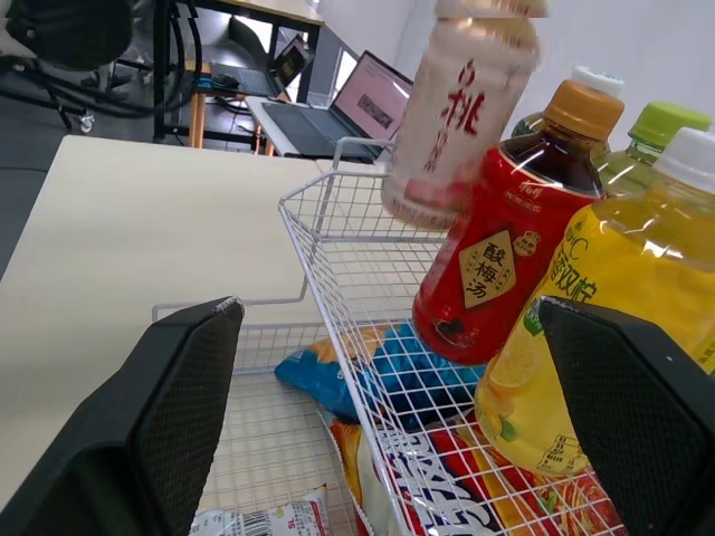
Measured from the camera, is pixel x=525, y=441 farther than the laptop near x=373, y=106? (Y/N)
N
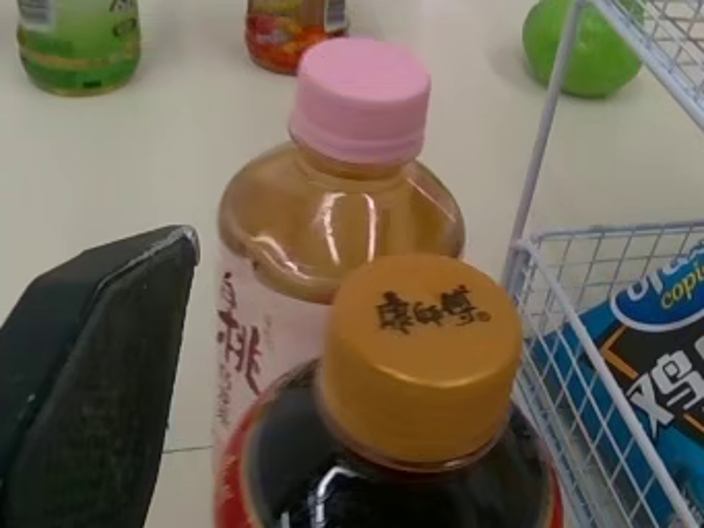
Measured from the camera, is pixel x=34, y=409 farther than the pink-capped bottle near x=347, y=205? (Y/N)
N
